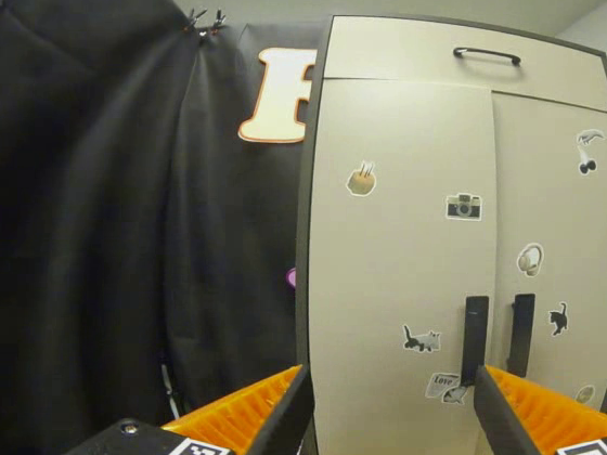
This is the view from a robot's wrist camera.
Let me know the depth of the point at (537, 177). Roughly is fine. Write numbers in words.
three hundred eighty-two millimetres

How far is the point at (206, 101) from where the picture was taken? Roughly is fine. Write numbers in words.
eight hundred eighty millimetres

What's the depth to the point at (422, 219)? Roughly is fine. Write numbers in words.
four hundred ten millimetres

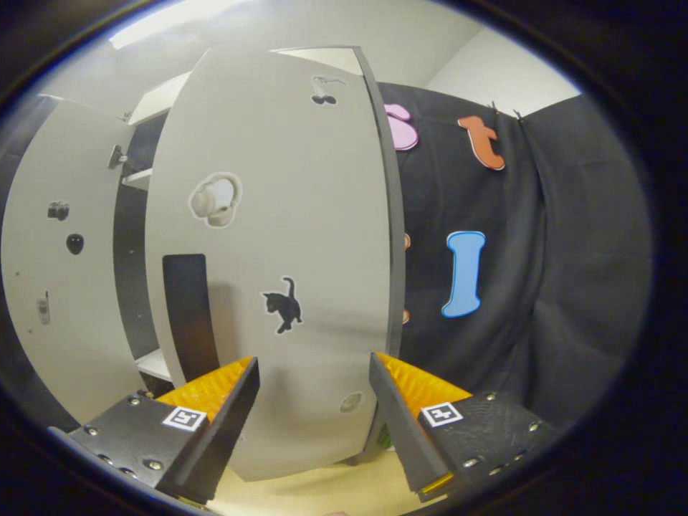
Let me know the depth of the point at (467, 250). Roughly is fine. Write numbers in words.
seven hundred millimetres

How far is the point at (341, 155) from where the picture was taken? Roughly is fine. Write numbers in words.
two hundred fifty-two millimetres

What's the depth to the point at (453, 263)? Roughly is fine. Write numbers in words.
seven hundred one millimetres

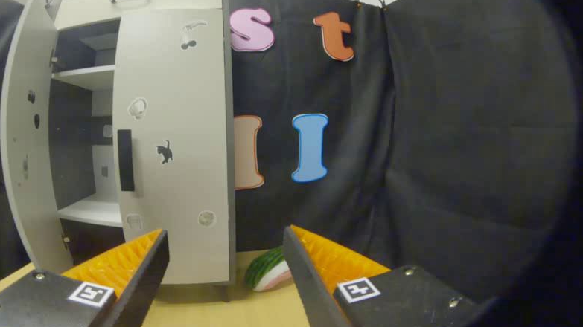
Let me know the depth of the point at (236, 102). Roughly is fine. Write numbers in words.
eight hundred seventy-seven millimetres

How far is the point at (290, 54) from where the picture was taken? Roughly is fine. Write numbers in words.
nine hundred twelve millimetres

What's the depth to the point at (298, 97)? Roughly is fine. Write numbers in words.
nine hundred fifty-nine millimetres

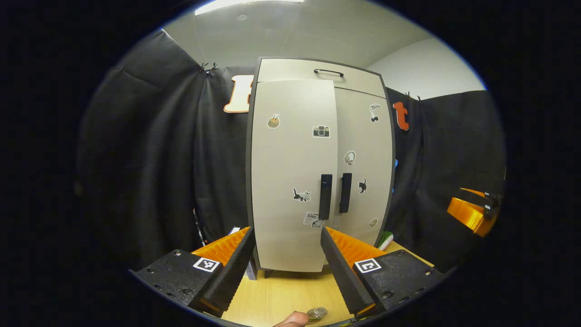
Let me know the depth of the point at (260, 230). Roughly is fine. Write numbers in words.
four hundred one millimetres

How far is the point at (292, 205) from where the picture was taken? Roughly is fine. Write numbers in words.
three hundred seventy-four millimetres

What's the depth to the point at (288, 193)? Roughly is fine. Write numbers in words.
three hundred seventy-five millimetres

